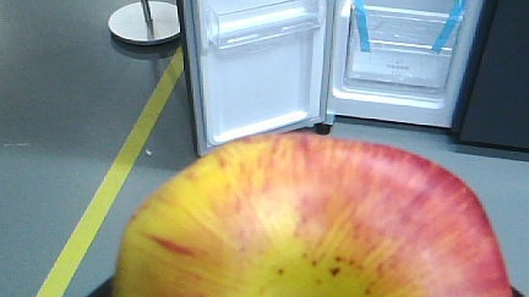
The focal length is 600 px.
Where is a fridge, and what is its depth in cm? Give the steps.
Pixel: (331, 5)
Edges: (181, 22), (478, 22)
Apparent size = 478 − 181 = 297 px
Actual size ≈ 74.5 cm
Distance = focal length × actual size / apparent size = 600 × 74.5 / 297 = 150.5 cm
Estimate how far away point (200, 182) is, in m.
0.096
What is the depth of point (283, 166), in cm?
9.8
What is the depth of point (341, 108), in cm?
177.8
